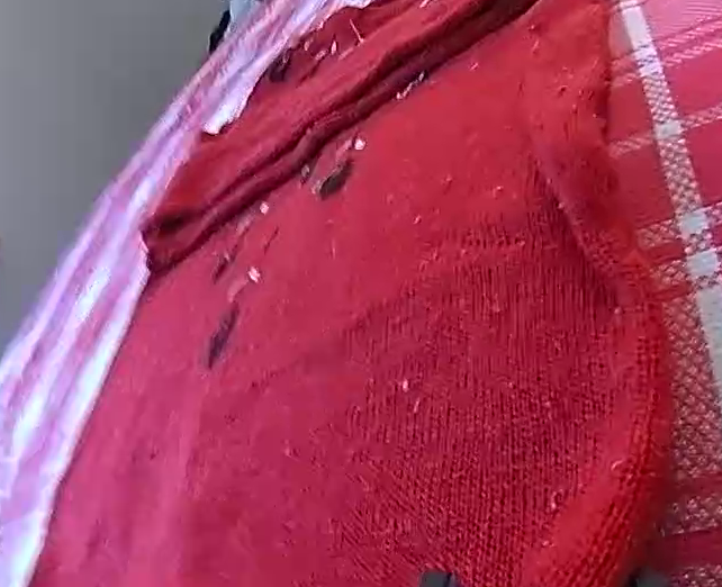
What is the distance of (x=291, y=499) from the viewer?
7.71 inches

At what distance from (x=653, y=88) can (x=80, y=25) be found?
96.62 inches

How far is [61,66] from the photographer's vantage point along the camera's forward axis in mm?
2082

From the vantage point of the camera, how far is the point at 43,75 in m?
2.024

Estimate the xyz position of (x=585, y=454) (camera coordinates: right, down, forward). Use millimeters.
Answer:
(44, 32, 129)

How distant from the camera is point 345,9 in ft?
1.833

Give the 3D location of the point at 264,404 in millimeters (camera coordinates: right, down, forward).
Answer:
(-34, 38, 241)

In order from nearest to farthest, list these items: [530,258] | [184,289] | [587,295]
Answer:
[587,295]
[530,258]
[184,289]

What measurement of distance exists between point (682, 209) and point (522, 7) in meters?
0.195

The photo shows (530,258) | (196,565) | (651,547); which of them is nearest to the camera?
(651,547)

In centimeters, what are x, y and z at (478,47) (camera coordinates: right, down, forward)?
(5.1, -12.0, 31.8)

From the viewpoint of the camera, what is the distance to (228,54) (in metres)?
1.196

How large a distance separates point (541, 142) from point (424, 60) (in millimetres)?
172

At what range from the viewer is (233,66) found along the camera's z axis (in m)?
1.048

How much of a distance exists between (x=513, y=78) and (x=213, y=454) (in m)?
0.181

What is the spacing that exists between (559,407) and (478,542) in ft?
0.112

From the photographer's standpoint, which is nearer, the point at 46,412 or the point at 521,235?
the point at 521,235

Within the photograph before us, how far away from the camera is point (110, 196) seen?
3.355ft

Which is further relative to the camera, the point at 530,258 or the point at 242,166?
the point at 242,166

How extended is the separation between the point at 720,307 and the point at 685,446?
33 millimetres

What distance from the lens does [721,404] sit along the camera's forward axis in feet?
0.402

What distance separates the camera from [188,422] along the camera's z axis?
28.5 cm

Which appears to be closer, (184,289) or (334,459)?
(334,459)
